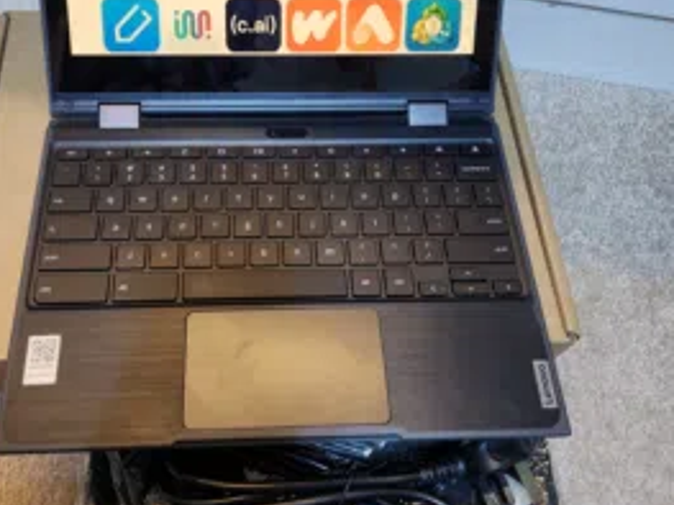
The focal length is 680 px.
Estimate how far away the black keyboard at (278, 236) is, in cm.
40.6
